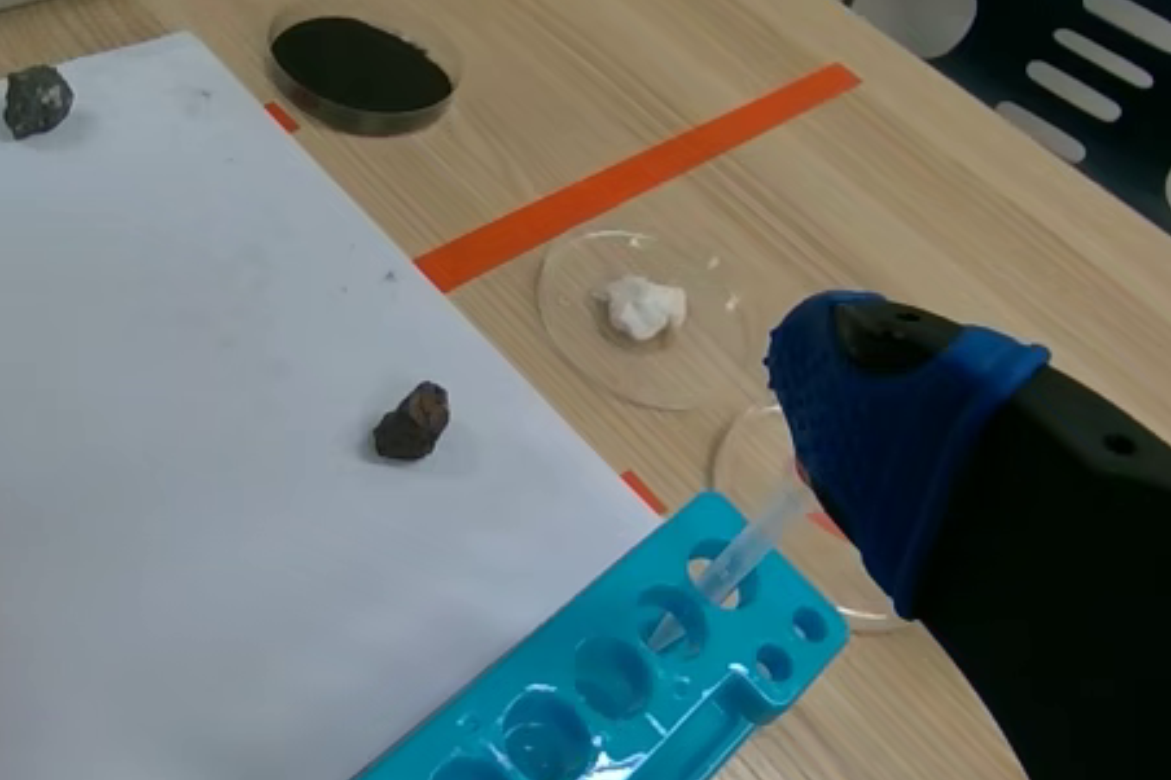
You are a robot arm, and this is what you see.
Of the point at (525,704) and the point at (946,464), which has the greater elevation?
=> The one that's higher is the point at (946,464).
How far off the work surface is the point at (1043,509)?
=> The point at (1043,509) is 0.229m above the work surface.
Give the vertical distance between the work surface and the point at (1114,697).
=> Measured up from the work surface, the point at (1114,697) is at 0.225m.
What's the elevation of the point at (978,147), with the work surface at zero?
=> Measured up from the work surface, the point at (978,147) is at 0.000m.
